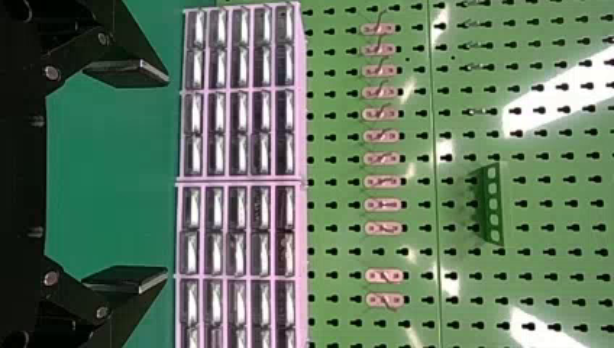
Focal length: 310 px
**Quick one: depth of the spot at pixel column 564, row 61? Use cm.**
66.2

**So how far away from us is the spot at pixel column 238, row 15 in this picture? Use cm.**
57.6

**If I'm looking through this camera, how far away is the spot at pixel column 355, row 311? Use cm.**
65.3

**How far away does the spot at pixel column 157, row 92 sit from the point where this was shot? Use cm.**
50.5

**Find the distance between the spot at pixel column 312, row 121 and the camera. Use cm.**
69.9

